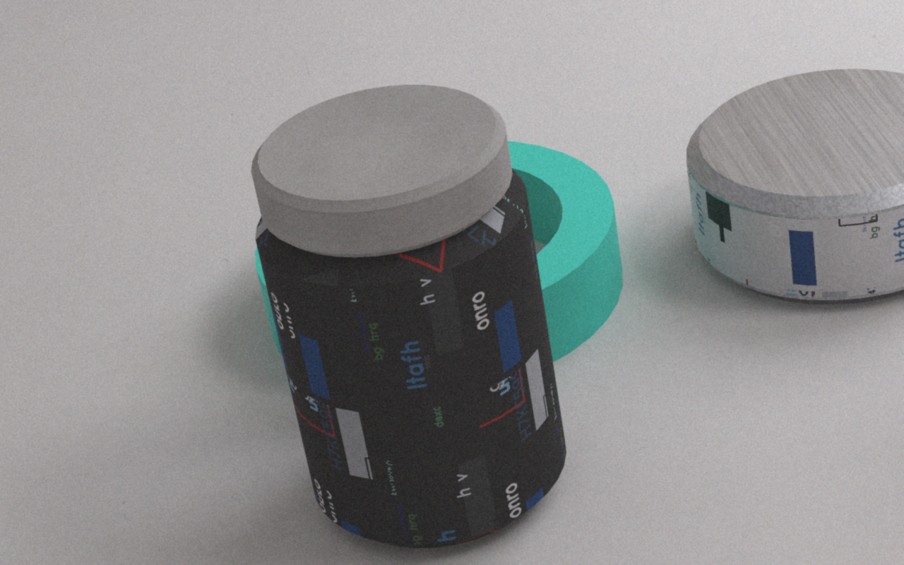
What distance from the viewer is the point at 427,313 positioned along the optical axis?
48.6cm

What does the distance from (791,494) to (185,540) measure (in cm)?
15.5

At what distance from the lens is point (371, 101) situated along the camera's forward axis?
517mm

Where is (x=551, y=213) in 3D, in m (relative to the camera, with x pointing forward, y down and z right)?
(0.634, -0.021, 0.030)

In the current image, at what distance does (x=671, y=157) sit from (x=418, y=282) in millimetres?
219

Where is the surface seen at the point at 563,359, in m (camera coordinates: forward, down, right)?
(0.591, 0.021, 0.031)

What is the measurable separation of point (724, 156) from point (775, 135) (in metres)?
0.018

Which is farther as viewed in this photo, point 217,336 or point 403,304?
point 217,336

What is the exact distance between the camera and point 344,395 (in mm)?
501

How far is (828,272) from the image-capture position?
58.3 cm

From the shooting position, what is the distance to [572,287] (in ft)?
1.922

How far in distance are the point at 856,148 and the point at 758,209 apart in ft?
0.120

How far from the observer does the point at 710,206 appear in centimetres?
59.8

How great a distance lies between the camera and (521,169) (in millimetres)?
639

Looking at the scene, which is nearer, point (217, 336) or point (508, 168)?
point (508, 168)

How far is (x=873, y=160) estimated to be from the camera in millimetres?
588

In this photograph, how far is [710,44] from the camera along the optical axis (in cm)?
74.7

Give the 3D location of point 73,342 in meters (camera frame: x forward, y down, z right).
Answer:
(0.640, 0.018, -0.114)

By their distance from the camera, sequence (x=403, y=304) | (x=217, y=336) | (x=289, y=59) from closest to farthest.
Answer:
(x=403, y=304) → (x=217, y=336) → (x=289, y=59)

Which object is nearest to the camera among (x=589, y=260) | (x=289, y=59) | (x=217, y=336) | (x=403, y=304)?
(x=403, y=304)

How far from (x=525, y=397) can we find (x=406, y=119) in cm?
7.3

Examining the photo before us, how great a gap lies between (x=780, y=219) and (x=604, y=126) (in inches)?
5.40
